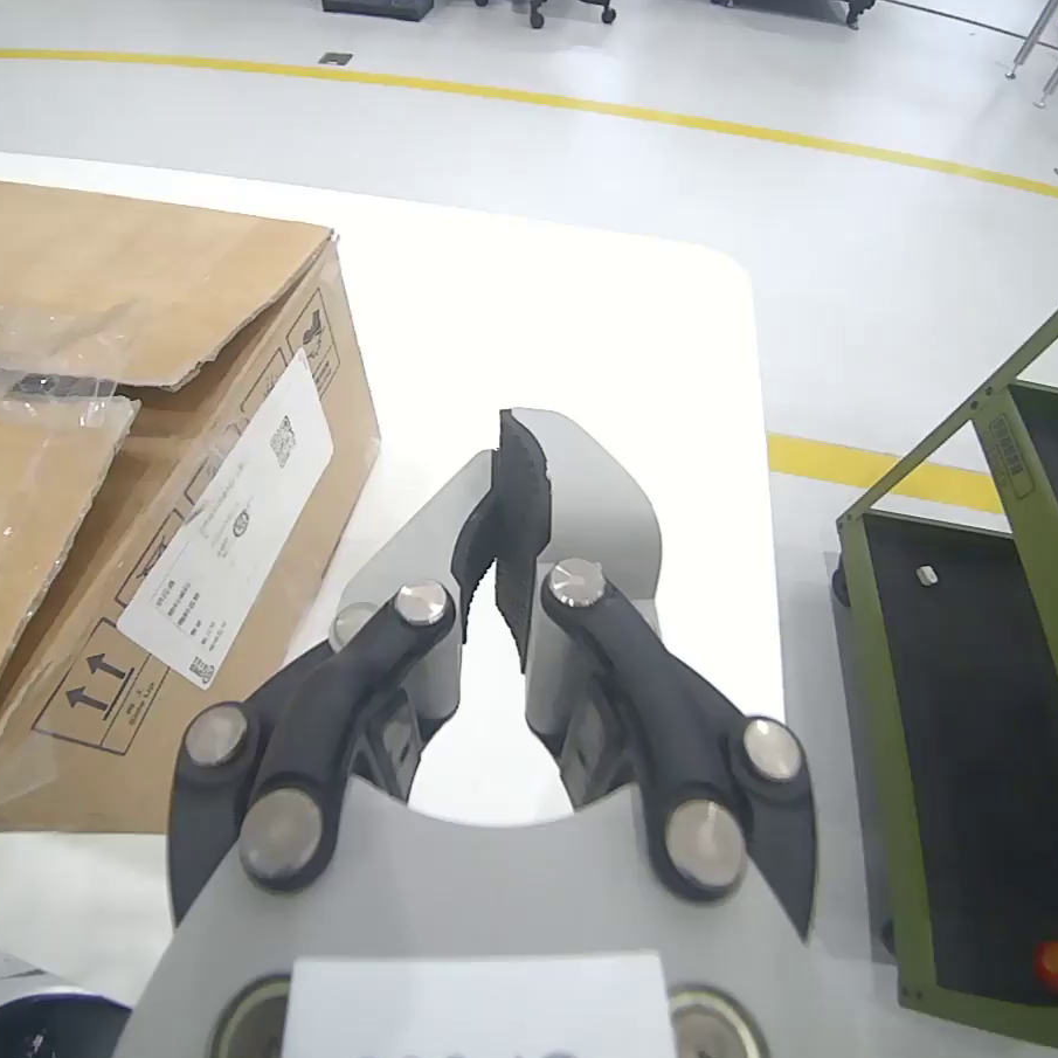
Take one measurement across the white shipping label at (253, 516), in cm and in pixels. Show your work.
Physical span ~ 13.0 cm
Edges: (160, 657), (323, 412)
Span in the image = sqrt((323 - 160)**2 + (657 - 412)**2) = 294 px
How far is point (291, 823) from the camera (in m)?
0.060
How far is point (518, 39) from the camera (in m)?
2.295
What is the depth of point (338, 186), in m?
1.634
